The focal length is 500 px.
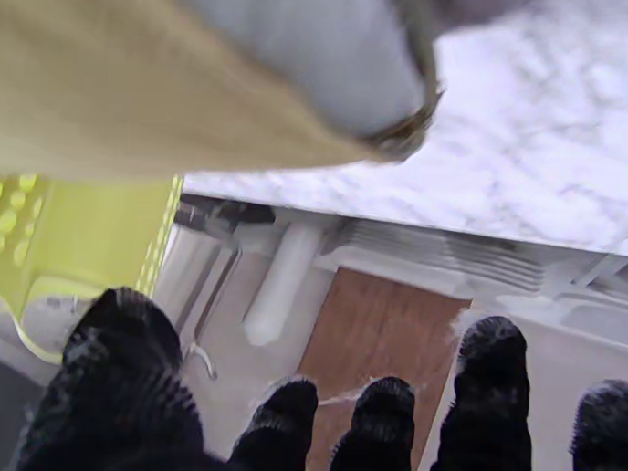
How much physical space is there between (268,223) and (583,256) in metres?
0.36

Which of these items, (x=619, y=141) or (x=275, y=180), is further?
(x=275, y=180)

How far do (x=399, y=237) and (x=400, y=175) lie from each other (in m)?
0.15

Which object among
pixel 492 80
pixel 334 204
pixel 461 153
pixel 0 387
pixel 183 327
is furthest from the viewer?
pixel 0 387

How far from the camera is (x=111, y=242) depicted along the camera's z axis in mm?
423

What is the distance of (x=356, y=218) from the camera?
584 millimetres

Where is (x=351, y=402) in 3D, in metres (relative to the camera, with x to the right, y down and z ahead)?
(0.039, 0.171, 0.497)

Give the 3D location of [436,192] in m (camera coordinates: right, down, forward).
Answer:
(0.102, -0.035, 0.413)

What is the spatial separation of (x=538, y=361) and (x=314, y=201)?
27.6 centimetres

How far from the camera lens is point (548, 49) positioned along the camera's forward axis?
21.3cm

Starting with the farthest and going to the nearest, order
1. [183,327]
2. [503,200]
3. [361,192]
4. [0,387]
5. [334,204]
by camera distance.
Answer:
[0,387]
[183,327]
[334,204]
[361,192]
[503,200]

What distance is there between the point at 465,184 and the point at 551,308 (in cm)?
17.0

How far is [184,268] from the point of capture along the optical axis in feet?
2.23

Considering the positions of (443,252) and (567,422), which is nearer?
(567,422)

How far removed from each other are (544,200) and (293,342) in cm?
31.3

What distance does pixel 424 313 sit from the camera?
50.0 centimetres

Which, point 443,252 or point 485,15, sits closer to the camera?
point 485,15

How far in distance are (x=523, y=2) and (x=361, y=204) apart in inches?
12.49

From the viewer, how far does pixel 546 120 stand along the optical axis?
263 mm

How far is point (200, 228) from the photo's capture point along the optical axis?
69.3 centimetres

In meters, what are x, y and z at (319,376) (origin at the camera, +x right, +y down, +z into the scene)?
(0.007, 0.151, 0.524)

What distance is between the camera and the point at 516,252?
0.48m

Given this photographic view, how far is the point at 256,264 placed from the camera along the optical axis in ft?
2.05
